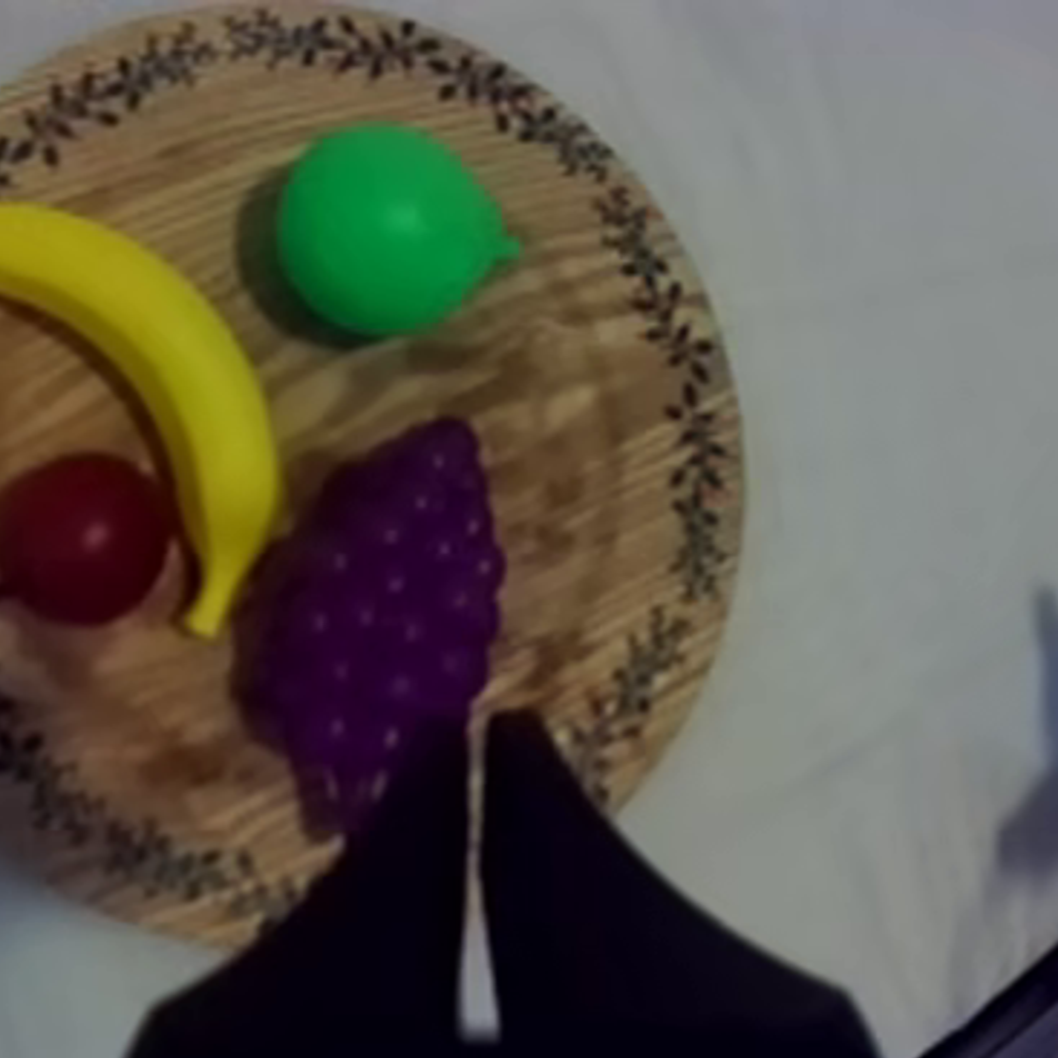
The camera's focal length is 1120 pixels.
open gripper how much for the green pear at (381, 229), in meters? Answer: 0.070 m
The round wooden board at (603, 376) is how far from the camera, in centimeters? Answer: 41.3 cm
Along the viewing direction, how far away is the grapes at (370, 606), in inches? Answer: 12.9 in
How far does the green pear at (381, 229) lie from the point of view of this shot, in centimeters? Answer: 33.7 cm
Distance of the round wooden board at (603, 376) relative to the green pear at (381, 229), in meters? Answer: 0.114 m
